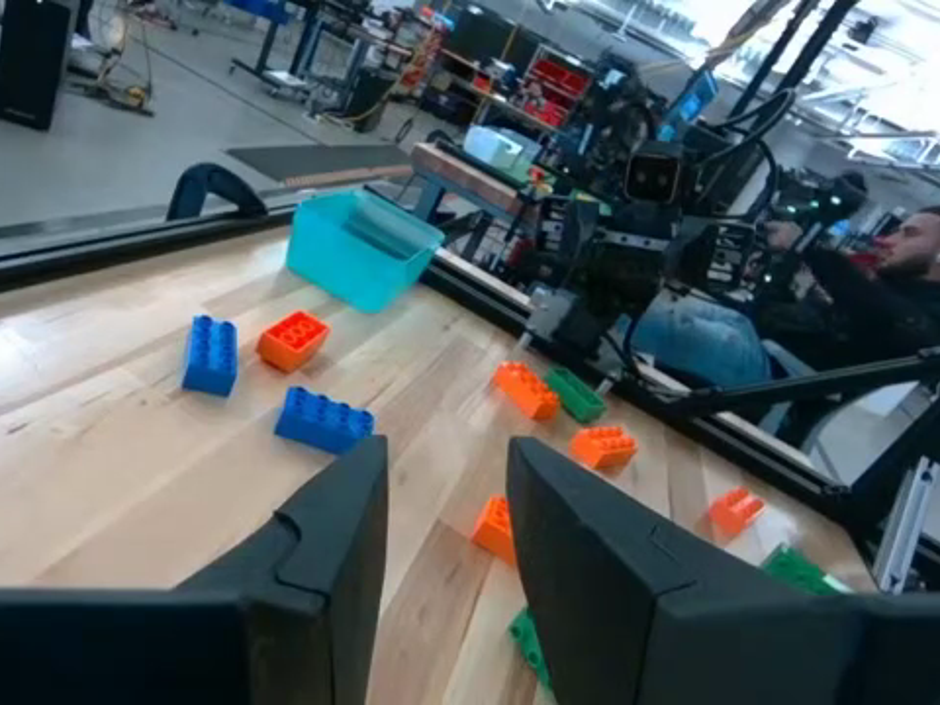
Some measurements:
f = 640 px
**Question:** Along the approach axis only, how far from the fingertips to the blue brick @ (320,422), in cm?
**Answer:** 27.9 centimeters

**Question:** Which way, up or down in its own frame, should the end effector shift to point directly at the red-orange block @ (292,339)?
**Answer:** Down

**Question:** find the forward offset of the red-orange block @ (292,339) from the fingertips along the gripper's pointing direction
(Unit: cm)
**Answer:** 36.1 centimeters

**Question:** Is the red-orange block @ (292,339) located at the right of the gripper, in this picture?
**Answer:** Nope

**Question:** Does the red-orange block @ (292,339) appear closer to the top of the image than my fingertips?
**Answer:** Yep

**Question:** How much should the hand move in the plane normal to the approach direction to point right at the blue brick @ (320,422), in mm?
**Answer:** Left 63 millimeters, down 125 millimeters

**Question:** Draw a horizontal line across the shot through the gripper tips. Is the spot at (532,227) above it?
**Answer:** Yep

